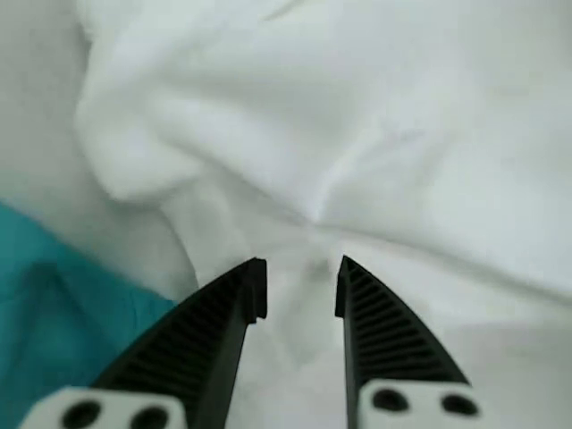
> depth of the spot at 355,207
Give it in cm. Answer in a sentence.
The spot at 355,207 is at a depth of 13.6 cm.
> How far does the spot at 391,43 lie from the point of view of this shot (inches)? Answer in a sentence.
From the lens, the spot at 391,43 is about 4.5 in away.
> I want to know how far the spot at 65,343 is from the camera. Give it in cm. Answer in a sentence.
The estimated depth of the spot at 65,343 from the camera is 14.1 cm.
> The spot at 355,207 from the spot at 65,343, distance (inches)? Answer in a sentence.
Going straight from the spot at 355,207 to the spot at 65,343 covers 4.4 in.
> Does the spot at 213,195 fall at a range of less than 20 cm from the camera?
yes
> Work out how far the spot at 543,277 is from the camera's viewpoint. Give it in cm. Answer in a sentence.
From the viewpoint of this photo, the spot at 543,277 is 15.3 cm away.
